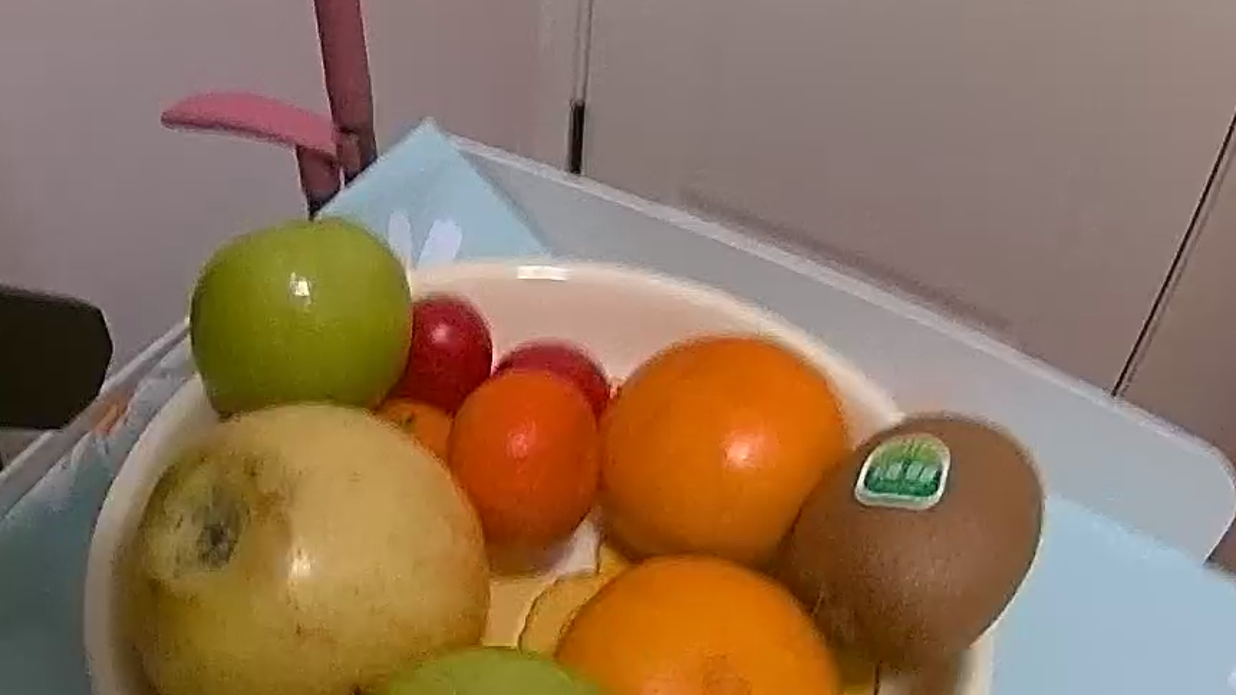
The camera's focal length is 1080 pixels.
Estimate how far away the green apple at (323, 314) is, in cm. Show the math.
Real size ≈ 5.1 cm
Edges: (189, 321), (411, 310)
Size in pixels = √((411 - 189)² + (321 - 310)²) = 222 px
Distance = focal length × real size / size in pixels = 1080 × 5.1 / 222 = 24.8 cm
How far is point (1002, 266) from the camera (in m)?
1.152
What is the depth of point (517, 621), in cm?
25.4
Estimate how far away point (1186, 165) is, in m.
0.934
